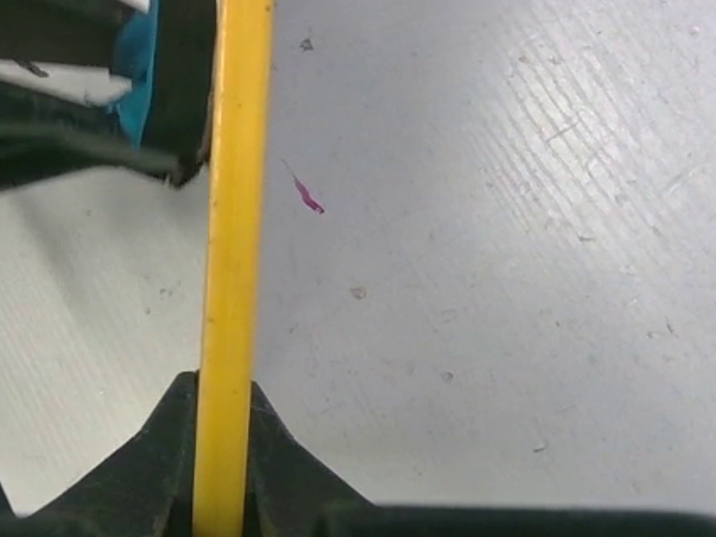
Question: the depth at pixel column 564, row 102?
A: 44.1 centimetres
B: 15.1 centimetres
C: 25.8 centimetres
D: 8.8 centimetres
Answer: C

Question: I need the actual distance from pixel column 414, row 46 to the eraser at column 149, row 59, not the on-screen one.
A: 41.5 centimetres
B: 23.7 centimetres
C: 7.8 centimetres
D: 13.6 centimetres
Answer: D

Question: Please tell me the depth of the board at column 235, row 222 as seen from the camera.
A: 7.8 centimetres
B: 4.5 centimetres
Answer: A

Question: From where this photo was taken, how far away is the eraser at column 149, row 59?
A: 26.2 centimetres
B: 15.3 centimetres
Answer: B

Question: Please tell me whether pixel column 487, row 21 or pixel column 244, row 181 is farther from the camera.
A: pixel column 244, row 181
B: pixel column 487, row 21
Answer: B

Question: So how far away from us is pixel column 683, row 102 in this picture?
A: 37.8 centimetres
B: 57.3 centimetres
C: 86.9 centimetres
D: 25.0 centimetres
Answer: D

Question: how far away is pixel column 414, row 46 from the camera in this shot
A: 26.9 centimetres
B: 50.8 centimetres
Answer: A

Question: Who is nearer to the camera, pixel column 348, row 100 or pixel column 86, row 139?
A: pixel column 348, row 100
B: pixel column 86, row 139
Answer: B

